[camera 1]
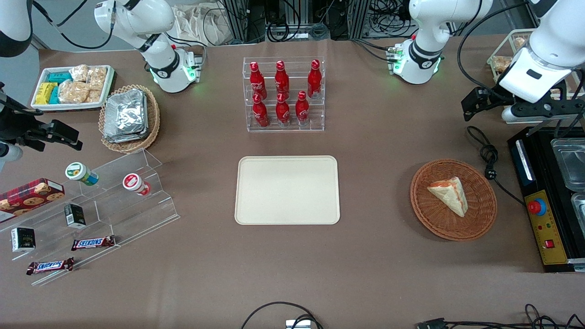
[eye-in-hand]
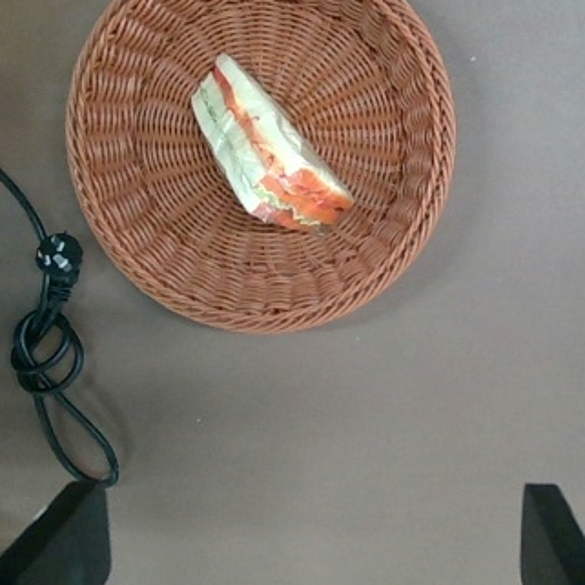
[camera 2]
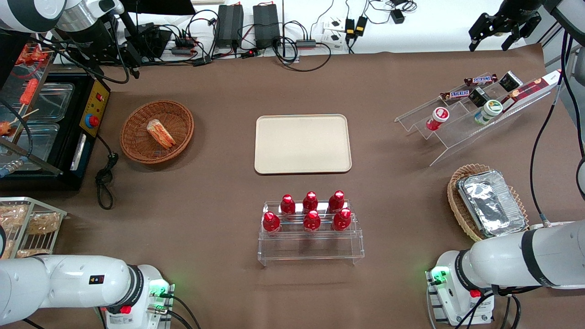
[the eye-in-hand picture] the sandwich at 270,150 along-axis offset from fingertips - 13 inches.
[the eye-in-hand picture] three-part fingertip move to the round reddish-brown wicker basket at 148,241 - Left: 7 inches, then up: 0 inches, then forward: 16 inches.
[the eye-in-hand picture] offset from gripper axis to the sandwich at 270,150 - Left: 2 inches, then up: 3 inches.
